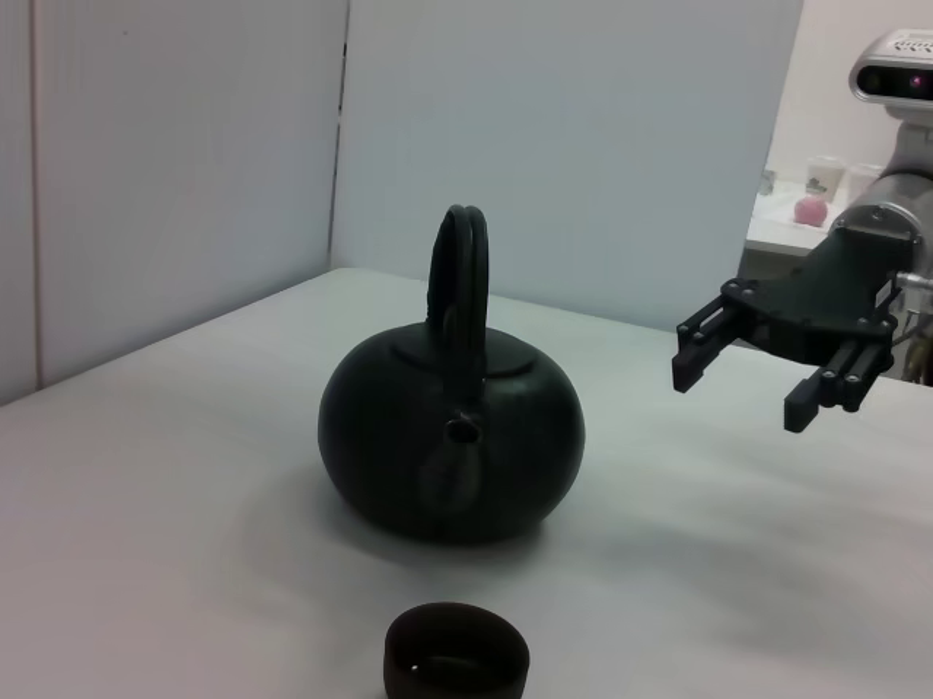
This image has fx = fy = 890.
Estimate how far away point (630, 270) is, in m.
0.836
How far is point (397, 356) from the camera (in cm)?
42.1
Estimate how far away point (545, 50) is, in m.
0.795
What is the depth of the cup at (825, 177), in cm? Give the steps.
Physical span ≈ 8.6 cm
Edges: (807, 171), (840, 183)
Apparent span = √((840 − 807)² + (183 − 171)²) = 35 px
Depth = focal length × physical span / apparent span = 890 × 8.6 / 35 = 218.7 cm
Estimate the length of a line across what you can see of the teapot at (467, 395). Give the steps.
Physical span ≈ 11.9 cm
Edges: (379, 333), (576, 473)
Apparent span = √((576 − 379)² + (473 − 333)²) = 242 px
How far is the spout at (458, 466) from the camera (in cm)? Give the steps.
Physical span ≈ 2.4 cm
Edges: (425, 465), (480, 467)
Apparent span = √((480 − 425)² + (467 − 465)²) = 55 px
Depth = focal length × physical span / apparent span = 890 × 2.4 / 55 = 38.8 cm
